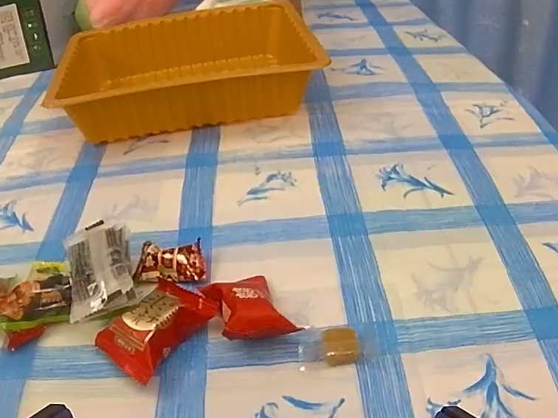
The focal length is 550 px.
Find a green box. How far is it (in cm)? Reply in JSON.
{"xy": [10, 23], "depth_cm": 66.2}
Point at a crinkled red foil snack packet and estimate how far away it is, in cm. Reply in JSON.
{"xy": [141, 335], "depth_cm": 31.8}
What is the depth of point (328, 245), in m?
0.400
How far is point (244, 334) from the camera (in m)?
0.322
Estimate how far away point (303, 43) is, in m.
0.526
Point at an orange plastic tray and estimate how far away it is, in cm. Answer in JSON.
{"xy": [252, 43], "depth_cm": 63.4}
